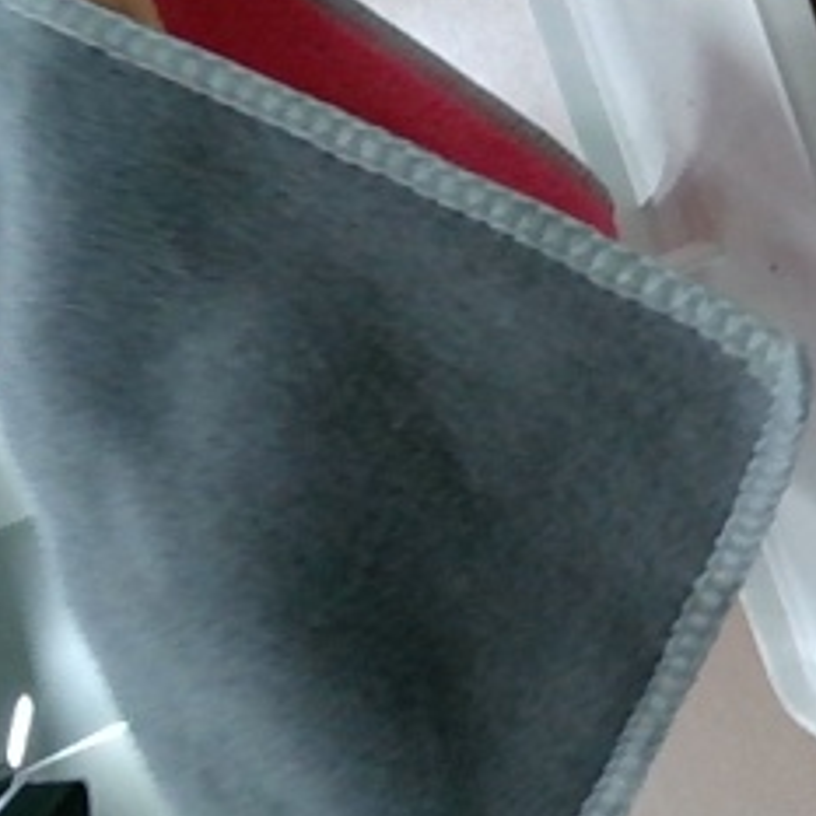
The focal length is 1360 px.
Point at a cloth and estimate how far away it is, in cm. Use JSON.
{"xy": [411, 478], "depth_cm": 19.1}
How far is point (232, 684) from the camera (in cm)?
20.3
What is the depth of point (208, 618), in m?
0.203
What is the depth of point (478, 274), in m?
0.185
